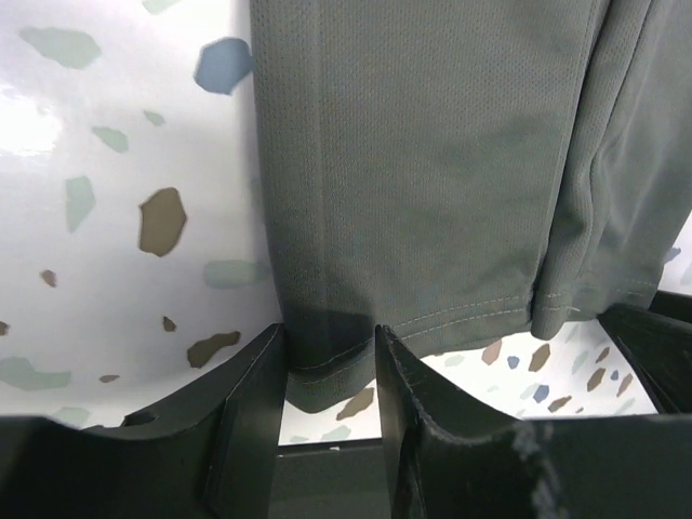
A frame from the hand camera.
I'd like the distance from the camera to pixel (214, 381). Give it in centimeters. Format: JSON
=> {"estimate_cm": 9.2}
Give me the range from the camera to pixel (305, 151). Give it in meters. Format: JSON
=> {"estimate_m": 0.116}
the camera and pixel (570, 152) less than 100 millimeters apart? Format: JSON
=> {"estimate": false}
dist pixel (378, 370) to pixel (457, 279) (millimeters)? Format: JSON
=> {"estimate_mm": 55}
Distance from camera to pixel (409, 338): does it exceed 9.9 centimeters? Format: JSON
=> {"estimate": true}
